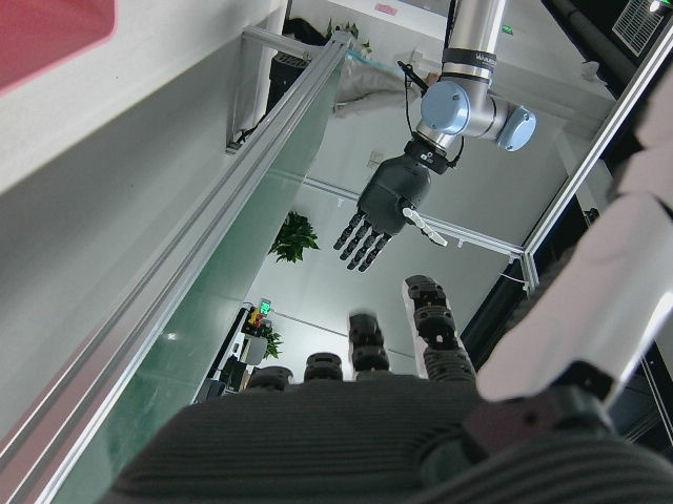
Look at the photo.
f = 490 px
Q1. what is distance of the spot at (170, 34) to the camera
(A) 1.278 metres
(B) 0.687 metres
A1. (B)

Q2. Kindly provide the distance between the spot at (42, 445) and the spot at (170, 34).
(A) 1.160 metres
(B) 2.297 metres
(C) 0.586 metres
(D) 4.548 metres
A2. (C)

Q3. Could you estimate how far the spot at (321, 82) is from the camera?
(A) 0.882 metres
(B) 0.623 metres
A3. (A)

Q4. Say the depth of the spot at (646, 154).
(A) 0.127 metres
(B) 0.291 metres
(C) 0.192 metres
(D) 0.084 metres
A4. (D)

Q5. distance camera the spot at (597, 292)
(A) 0.122 metres
(B) 0.081 metres
(C) 0.035 metres
(D) 0.054 metres
A5. (B)

Q6. how far away is the spot at (172, 296) from the spot at (321, 82)
(A) 0.326 metres
(B) 0.180 metres
(C) 0.099 metres
(D) 0.591 metres
A6. (D)

